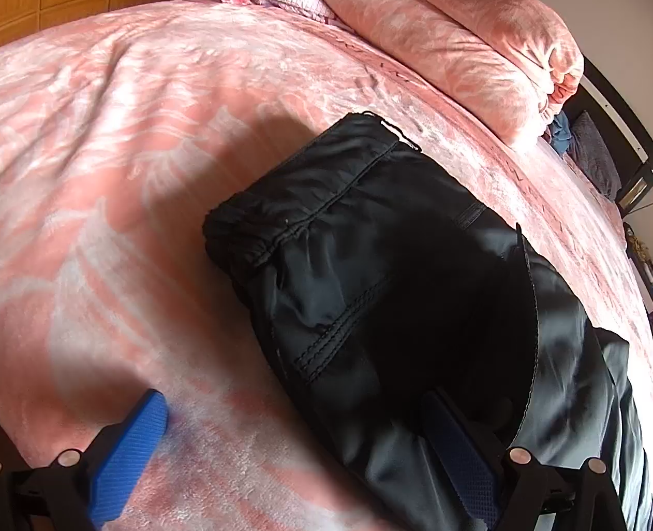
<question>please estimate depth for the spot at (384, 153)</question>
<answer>Roughly 7.1 inches.</answer>
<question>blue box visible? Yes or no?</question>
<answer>No.</answer>
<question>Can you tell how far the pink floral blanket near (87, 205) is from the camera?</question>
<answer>Roughly 5.1 inches.</answer>
